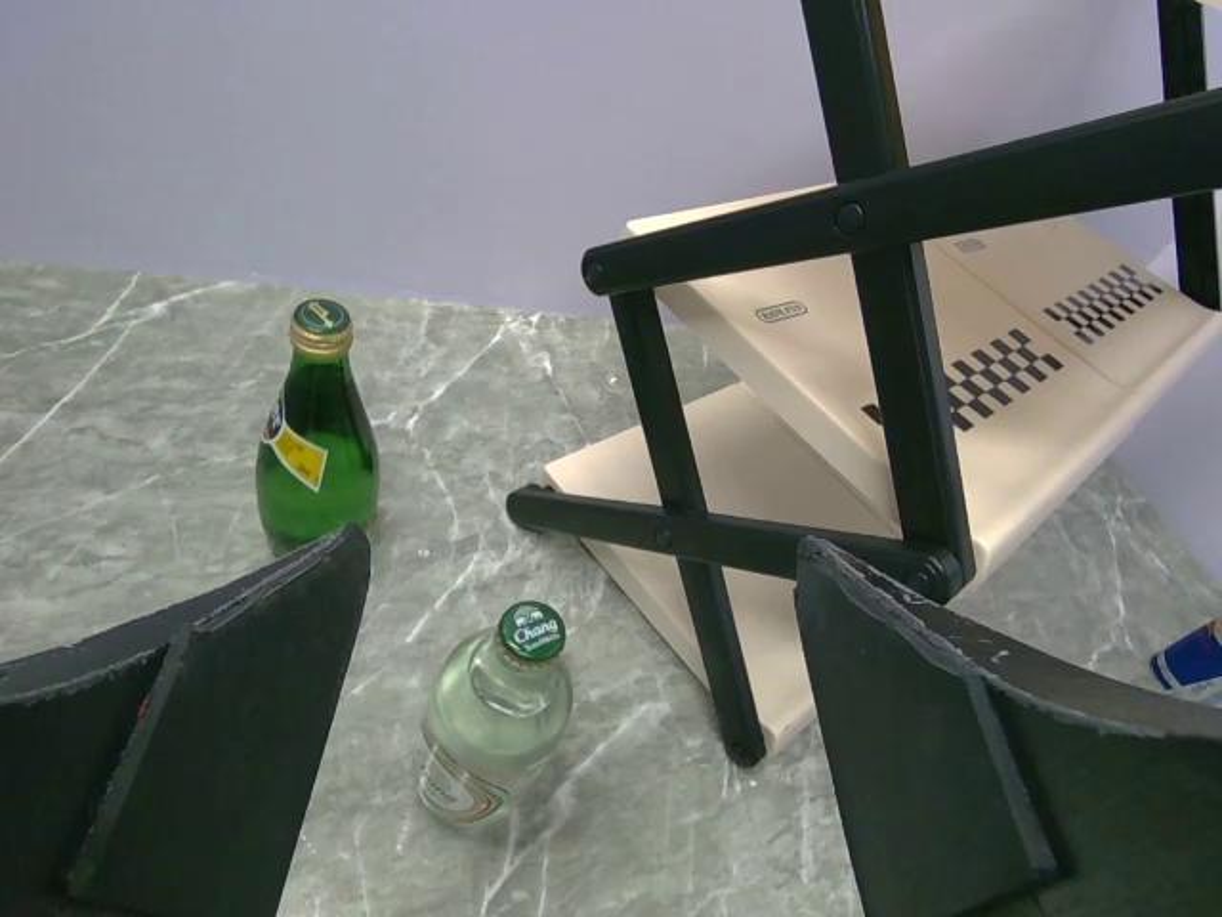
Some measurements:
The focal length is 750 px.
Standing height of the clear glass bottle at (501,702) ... 16.8 centimeters
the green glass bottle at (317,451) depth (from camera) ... 38.8 centimeters
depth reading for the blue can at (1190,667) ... 60.2 centimeters
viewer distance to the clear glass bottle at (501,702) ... 31.5 centimeters
